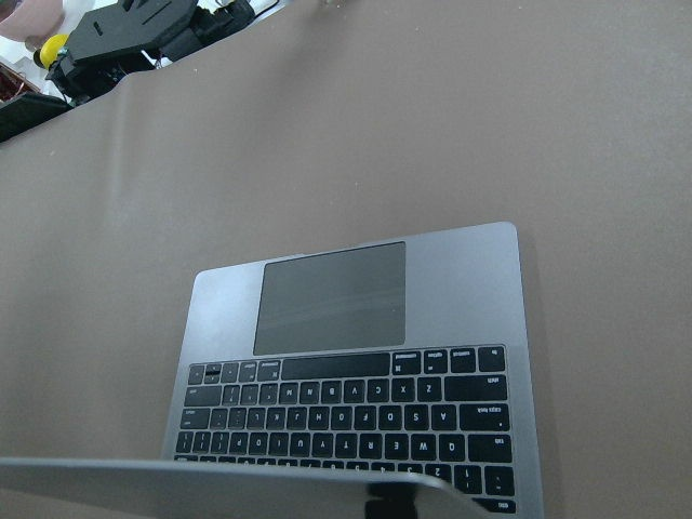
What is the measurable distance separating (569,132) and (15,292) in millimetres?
667

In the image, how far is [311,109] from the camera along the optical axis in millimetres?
525

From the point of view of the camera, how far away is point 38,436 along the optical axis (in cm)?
51.7

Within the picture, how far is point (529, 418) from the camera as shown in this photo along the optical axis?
1.014 feet

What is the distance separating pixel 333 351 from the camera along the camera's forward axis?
390 millimetres

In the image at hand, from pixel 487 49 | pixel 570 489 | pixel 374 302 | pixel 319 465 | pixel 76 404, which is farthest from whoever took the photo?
pixel 76 404

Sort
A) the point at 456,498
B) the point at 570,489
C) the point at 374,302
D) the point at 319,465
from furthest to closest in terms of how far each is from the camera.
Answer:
the point at 374,302, the point at 319,465, the point at 570,489, the point at 456,498

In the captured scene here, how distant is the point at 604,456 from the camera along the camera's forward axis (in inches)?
11.46

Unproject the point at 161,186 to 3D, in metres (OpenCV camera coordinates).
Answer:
(-0.219, -0.084, 0.590)

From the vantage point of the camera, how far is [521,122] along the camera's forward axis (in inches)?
15.95

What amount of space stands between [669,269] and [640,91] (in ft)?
0.471

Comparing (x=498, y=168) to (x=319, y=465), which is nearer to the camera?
(x=319, y=465)

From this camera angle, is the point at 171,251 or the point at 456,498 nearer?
the point at 456,498

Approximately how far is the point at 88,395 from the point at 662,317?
0.510 metres

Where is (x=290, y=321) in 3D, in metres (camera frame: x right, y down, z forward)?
(-0.048, 0.054, 0.419)

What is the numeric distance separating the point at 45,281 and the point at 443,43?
0.542 m

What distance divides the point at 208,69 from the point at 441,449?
0.544 m

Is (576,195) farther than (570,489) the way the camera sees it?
Yes

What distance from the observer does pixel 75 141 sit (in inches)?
28.75

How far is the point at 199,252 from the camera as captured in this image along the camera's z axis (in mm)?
516

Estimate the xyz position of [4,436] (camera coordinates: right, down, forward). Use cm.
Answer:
(-37.3, 19.4, 54.1)

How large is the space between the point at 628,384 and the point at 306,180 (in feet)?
1.049

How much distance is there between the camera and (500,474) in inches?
11.98
